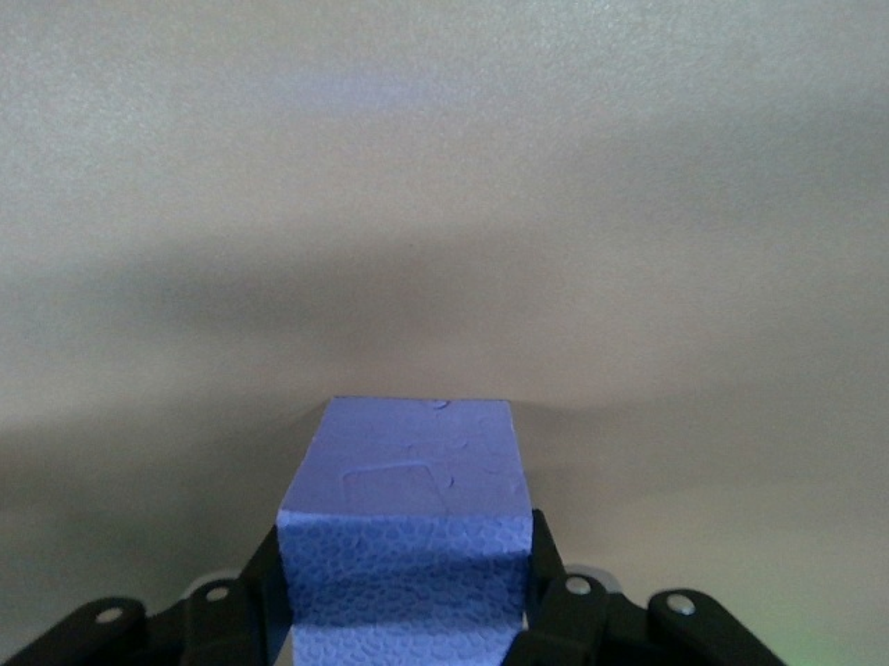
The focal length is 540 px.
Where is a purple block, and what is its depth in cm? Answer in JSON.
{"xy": [406, 512], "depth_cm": 12.2}
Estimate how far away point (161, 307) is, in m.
0.162
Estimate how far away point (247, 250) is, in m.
0.157
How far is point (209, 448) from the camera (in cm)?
18.0
